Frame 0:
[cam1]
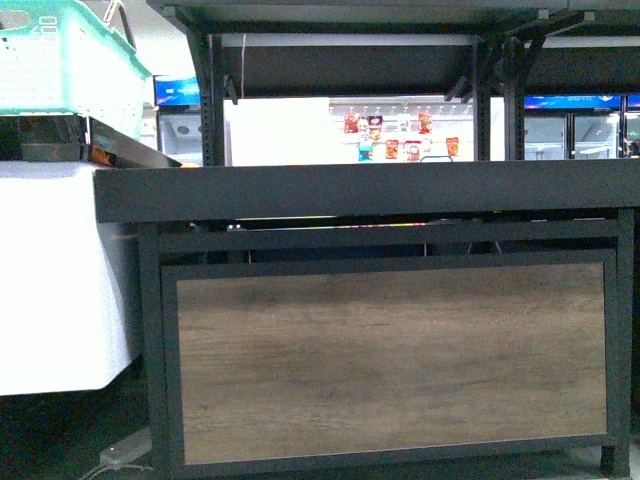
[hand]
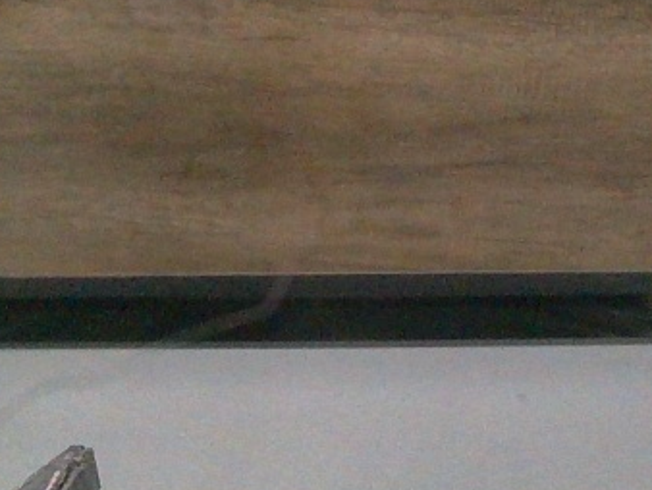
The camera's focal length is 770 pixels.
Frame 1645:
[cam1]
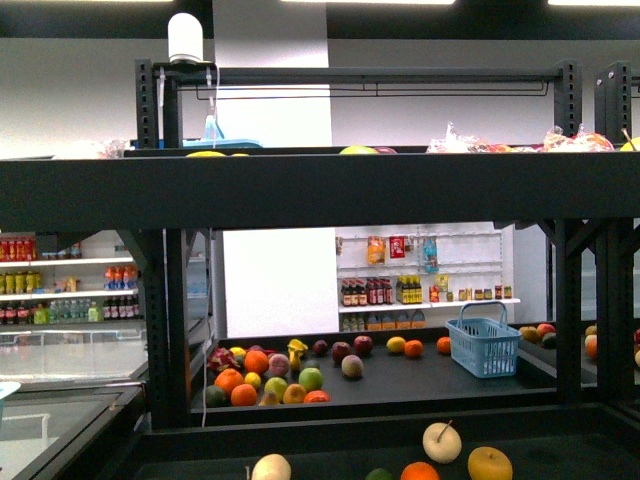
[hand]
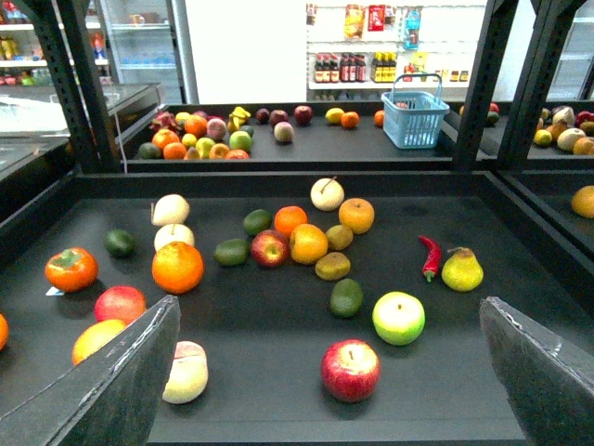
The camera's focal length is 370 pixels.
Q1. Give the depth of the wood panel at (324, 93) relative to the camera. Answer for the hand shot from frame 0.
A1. I'd say 85.4 cm.

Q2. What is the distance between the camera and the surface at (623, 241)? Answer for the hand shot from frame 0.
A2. Looks like 93.6 cm.

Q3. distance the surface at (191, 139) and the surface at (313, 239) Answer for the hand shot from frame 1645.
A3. It comes to 91.6 cm.

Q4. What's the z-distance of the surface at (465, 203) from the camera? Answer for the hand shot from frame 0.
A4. Depth: 91.3 cm.

